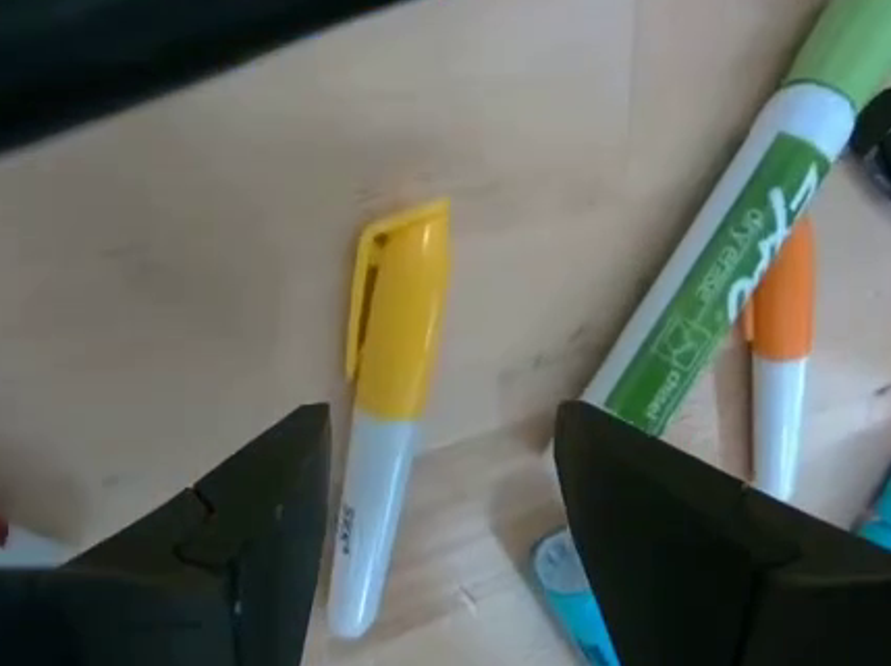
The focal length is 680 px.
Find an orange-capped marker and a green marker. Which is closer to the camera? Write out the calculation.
Orange-capped marker: at (779, 314), depth ≈ 15.4 cm
Green marker: at (875, 19), depth ≈ 12.7 cm
Depths: 12.7 < 15.4
Answer: green marker
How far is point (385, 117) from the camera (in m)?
0.107
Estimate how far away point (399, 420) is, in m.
0.118
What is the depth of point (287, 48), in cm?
9.8
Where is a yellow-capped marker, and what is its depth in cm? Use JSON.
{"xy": [399, 274], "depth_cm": 11.1}
